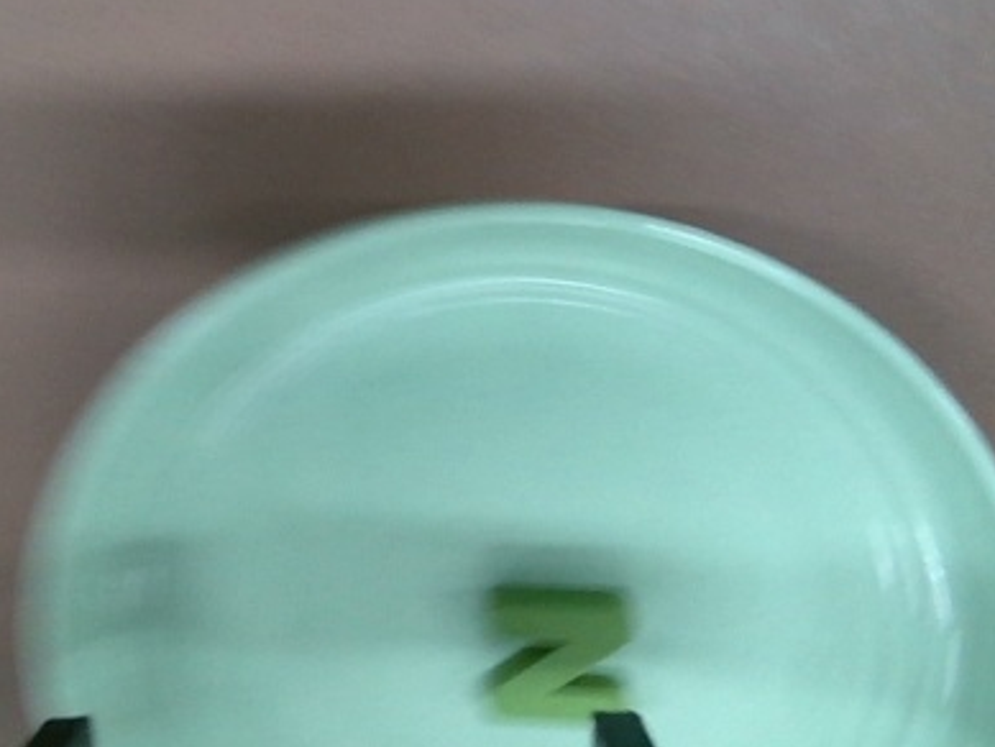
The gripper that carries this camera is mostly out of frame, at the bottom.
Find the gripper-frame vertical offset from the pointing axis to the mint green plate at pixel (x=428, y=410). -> Move the gripper 4.9 centimeters up.
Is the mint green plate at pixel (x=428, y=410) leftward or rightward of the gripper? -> That's right.
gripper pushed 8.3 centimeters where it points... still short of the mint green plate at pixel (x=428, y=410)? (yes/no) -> no
